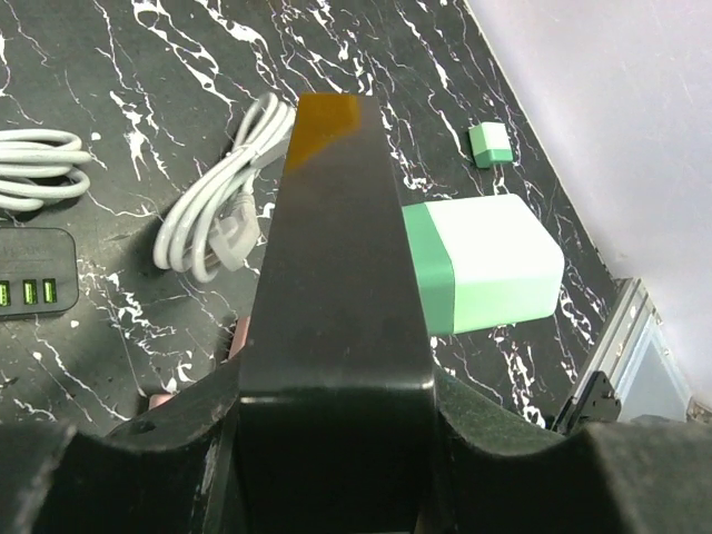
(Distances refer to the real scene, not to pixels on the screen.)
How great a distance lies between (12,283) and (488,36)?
1.935 ft

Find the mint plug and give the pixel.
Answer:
(482, 265)

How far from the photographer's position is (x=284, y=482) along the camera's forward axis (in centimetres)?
8.8

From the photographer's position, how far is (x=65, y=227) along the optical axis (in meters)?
0.301

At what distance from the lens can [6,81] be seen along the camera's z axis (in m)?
0.294

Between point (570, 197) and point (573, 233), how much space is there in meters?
0.051

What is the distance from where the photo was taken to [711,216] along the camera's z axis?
62.2 cm

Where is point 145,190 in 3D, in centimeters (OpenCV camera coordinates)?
(-14.8, -5.4, 33.5)

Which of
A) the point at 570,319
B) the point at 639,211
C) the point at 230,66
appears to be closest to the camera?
the point at 230,66

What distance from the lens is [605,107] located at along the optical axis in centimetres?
61.9

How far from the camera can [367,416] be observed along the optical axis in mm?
85

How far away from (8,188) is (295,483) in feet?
0.869

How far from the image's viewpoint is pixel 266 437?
0.084 m

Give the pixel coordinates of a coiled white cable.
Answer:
(215, 211)

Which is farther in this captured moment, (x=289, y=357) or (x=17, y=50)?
(x=17, y=50)

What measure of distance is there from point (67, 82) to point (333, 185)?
0.272m

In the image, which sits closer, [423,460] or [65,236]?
[423,460]

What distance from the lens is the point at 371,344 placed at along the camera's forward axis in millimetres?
90

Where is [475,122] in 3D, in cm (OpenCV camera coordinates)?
(14.1, -17.0, 57.1)
